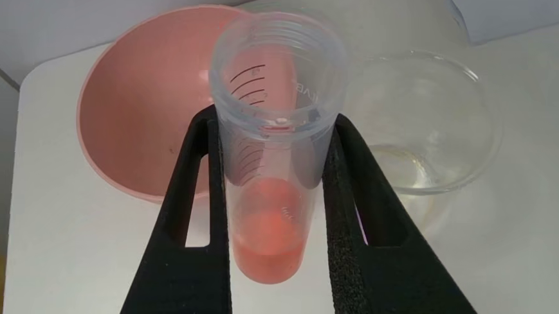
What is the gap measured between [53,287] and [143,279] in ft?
0.917

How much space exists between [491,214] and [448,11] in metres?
0.177

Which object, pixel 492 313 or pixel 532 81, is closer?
pixel 492 313

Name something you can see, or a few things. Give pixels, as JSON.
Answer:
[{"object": "beaker", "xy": [423, 124]}]

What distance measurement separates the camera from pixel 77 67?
0.377m

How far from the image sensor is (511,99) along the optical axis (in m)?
0.326

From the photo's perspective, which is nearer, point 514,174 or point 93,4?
point 514,174

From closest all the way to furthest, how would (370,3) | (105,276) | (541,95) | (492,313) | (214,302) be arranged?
(214,302) → (492,313) → (105,276) → (541,95) → (370,3)

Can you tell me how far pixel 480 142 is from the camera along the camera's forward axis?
1.026 ft

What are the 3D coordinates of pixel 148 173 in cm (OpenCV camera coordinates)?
(-9.9, 1.2, 30.3)

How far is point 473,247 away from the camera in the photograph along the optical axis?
0.939ft

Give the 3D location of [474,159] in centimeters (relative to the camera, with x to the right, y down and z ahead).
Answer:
(13.6, 0.1, 30.9)

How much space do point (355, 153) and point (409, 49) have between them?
276mm

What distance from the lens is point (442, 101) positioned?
1.085 feet

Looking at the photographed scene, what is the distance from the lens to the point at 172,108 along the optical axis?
1.087ft

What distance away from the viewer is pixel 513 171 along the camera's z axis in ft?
0.996

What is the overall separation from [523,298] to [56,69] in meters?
0.416

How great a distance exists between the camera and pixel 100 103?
0.284m
